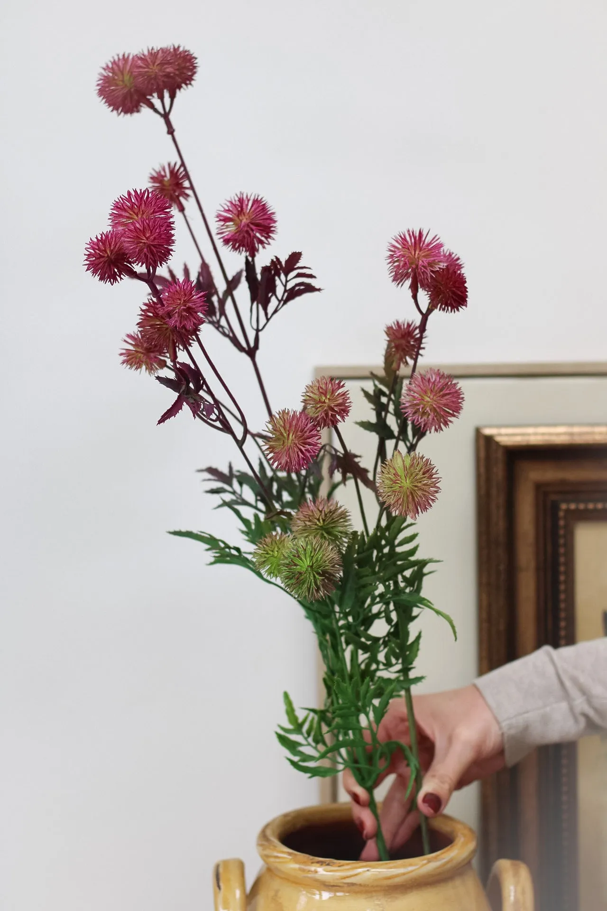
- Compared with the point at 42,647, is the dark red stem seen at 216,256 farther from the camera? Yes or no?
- No
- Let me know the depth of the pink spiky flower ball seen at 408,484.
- 0.871 m
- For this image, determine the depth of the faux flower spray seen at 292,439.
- 0.871 m
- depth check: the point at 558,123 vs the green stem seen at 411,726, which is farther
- The point at 558,123
